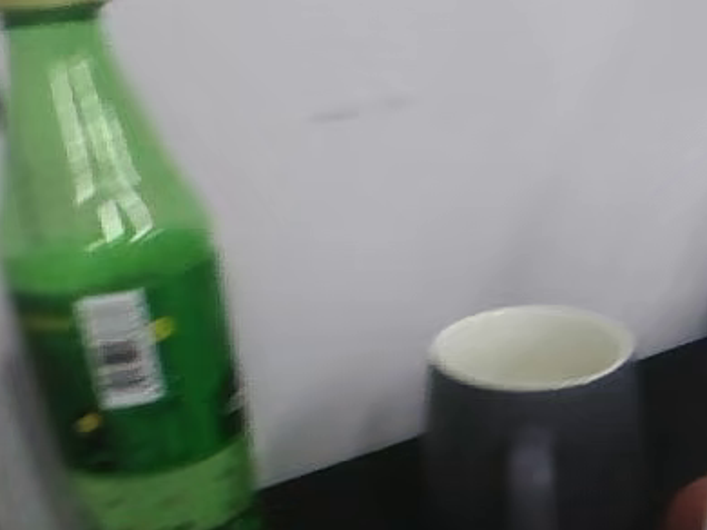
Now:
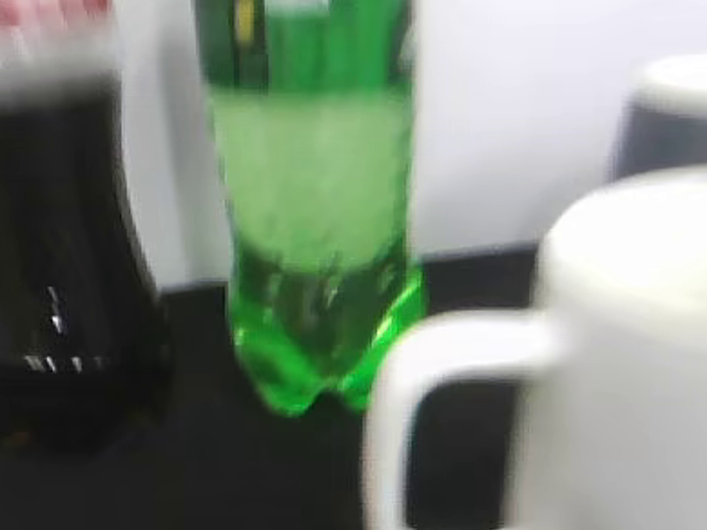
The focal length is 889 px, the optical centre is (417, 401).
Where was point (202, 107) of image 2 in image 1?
hidden
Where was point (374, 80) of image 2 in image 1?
[208, 449]
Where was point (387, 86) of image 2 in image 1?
[220, 447]
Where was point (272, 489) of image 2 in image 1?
out of view
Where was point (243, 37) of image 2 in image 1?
[89, 432]
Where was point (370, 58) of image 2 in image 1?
[201, 428]
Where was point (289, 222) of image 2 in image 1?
out of view
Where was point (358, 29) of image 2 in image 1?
[187, 411]
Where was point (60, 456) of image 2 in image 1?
out of view
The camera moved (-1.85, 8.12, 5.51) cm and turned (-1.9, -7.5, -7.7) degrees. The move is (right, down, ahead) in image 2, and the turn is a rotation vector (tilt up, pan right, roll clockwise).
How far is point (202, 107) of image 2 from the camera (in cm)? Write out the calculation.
Same point in image 1: hidden, so can't triangulate
Depth ≈ 33.5 cm
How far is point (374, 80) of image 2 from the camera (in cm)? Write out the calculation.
Same point in image 1: (208, 449)
Lens distortion: small
Without the rotation = (208, 449) rotated by (1.9, 7.5, 7.7) degrees = (325, 399)
Shift in y = 399 - 80 = 319 px
Pixels from centre = 399 - 401 = -2 px
Depth = (focal length × move down - pixels from centre × move ahead) / shift = (889 × 8.12 - (-2) × 5.51) / 319 = (7218.68 - (-11.02)) / 319 = 7229.7 / 319 = 22.7 cm
